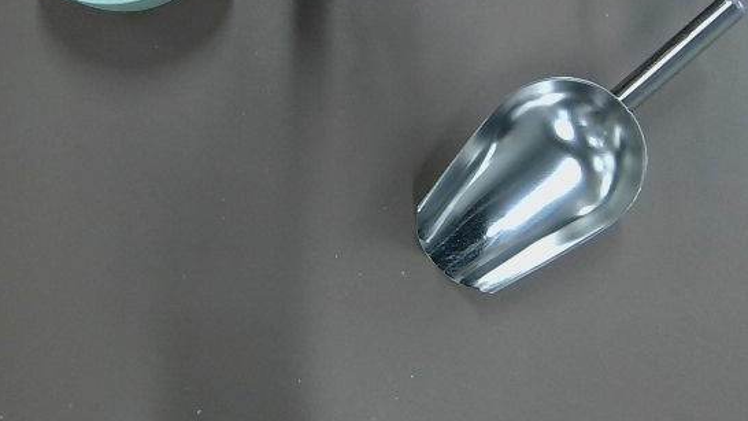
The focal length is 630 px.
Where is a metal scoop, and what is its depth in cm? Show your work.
Pixel: (551, 170)
Endpoints: (555, 78), (628, 206)
Span in the image = sqrt((628 - 555)^2 + (206 - 78)^2) = 147 px
True span: about 8.9 cm
Depth = focal length * true span / span in the image = 630 * 8.9 / 147 = 38.1 cm
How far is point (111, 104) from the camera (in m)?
0.43
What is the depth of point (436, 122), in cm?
42.7
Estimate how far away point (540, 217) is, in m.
0.39
